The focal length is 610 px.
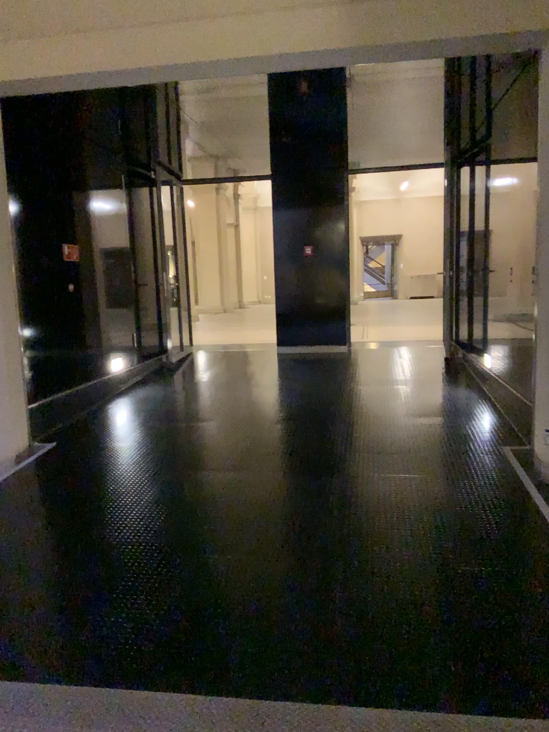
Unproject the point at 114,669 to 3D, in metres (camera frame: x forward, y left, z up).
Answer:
(2.33, 0.61, -1.19)

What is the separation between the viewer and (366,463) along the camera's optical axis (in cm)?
415

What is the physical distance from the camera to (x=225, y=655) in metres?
2.37

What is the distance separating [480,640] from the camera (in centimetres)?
238

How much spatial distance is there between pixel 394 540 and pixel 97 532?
5.38 ft

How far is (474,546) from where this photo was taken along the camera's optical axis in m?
3.08

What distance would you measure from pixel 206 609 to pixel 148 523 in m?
0.95

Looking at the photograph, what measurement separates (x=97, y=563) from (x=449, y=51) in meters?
3.81

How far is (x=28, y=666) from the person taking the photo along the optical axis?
2352mm

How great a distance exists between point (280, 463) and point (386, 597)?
167 centimetres

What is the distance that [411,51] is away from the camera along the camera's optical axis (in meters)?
4.05

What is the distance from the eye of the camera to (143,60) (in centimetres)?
428

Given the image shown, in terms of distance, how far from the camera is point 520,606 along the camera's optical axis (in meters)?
2.58

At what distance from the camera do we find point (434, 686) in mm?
2158

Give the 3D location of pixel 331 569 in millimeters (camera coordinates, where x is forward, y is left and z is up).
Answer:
(2959, -284, -1027)

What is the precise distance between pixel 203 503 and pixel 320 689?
1.73 m

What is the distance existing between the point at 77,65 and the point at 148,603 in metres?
3.65

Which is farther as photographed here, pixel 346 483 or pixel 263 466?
pixel 263 466

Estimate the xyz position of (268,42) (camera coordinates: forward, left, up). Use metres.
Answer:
(4.12, 0.03, 2.13)
